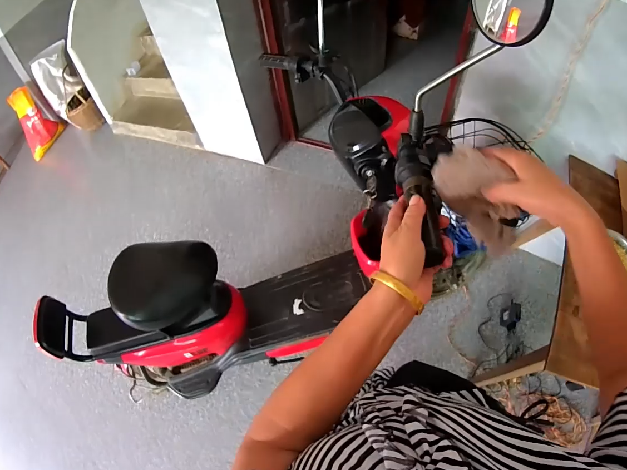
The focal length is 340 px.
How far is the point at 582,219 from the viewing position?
0.25 metres

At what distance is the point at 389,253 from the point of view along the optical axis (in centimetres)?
31.9

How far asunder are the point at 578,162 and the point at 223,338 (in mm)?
1215

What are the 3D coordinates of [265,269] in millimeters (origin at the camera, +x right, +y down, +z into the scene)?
(-203, 141, 1416)

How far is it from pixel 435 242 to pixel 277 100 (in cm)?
136.2

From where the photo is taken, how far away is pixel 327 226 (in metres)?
1.46

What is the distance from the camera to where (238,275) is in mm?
1439

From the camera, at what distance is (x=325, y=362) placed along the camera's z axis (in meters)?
0.31

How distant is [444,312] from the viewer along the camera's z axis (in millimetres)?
1239

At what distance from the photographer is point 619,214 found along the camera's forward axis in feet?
2.27

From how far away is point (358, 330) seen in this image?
0.999ft

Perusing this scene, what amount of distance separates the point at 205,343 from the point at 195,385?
20.6cm

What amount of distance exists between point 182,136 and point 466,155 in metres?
1.68

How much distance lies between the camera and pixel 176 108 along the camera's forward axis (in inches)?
60.26

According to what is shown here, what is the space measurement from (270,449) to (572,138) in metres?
1.08

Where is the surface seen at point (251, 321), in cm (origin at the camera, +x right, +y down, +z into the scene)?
(-19.5, 25.9, 101.1)

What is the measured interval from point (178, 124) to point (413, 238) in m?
1.65

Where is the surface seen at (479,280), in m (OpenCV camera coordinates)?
(0.679, 0.177, 1.280)
